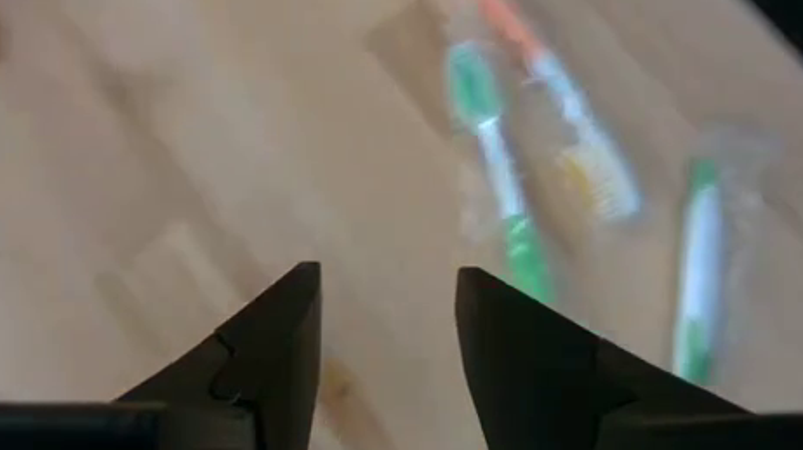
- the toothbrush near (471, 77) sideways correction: 0.040 meters right.
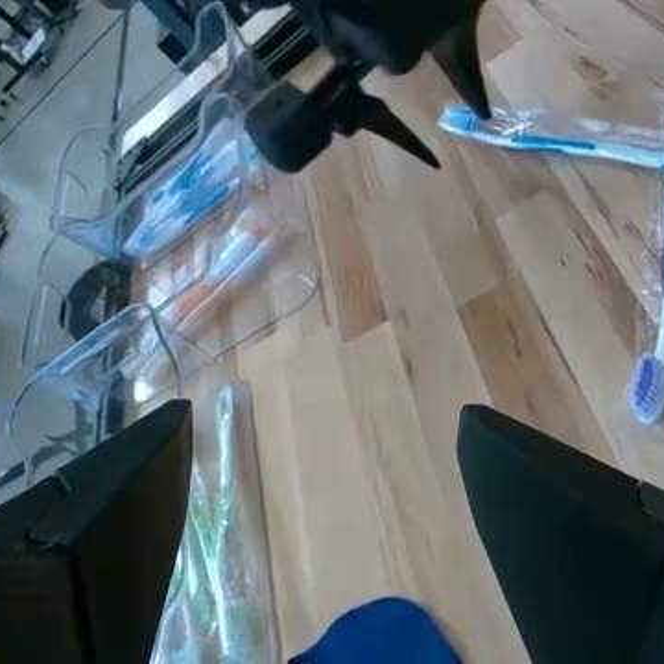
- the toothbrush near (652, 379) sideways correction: 0.169 meters right.
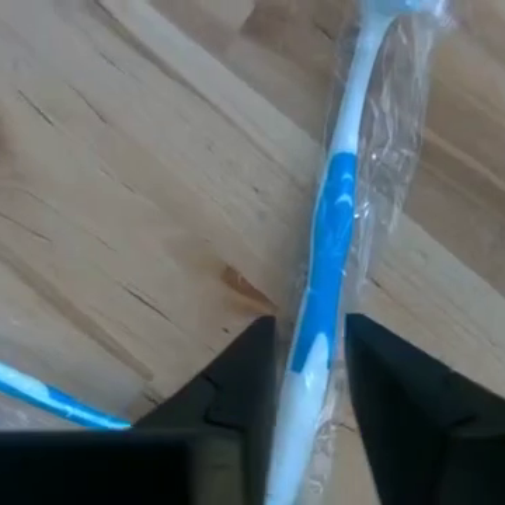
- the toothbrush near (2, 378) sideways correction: 0.103 meters left.
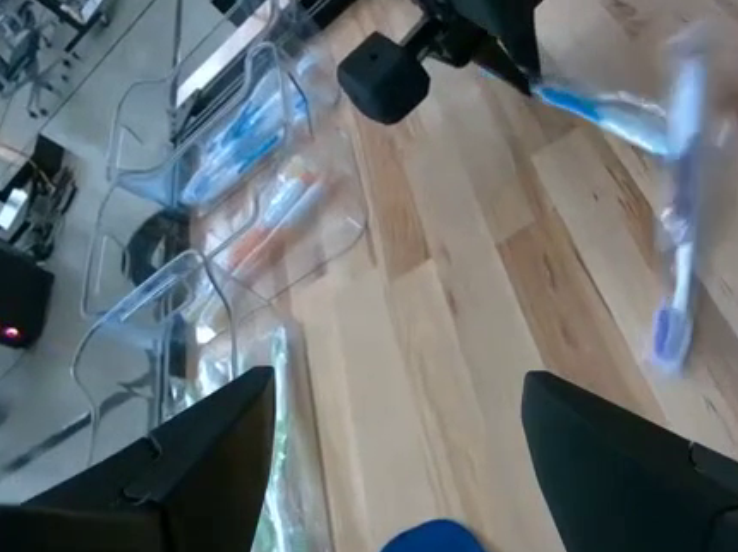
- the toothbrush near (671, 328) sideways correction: 0.149 meters right.
